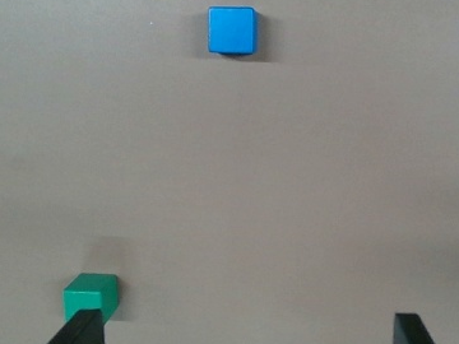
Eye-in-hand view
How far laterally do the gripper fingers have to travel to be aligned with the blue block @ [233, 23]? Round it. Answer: Just about 4 centimeters left.
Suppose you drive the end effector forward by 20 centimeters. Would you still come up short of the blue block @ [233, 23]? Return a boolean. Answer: true
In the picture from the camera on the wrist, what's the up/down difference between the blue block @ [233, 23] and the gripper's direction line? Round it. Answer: 15 centimeters up in the wrist view.
